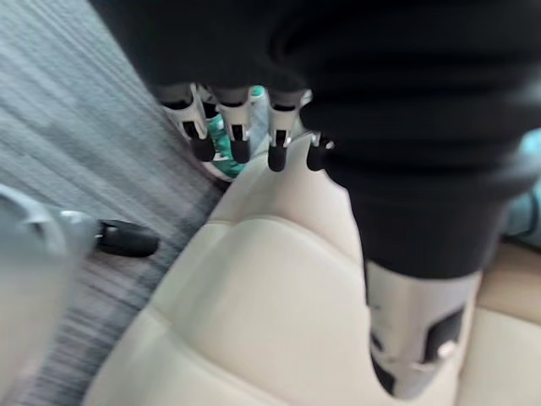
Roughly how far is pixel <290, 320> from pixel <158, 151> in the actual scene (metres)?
0.467 metres

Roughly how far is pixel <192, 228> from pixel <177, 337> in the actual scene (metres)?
0.349 metres

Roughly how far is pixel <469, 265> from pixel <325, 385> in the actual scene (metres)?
0.286 metres

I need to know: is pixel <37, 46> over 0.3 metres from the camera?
yep

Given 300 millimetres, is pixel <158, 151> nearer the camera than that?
nope

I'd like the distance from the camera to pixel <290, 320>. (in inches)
10.5 inches

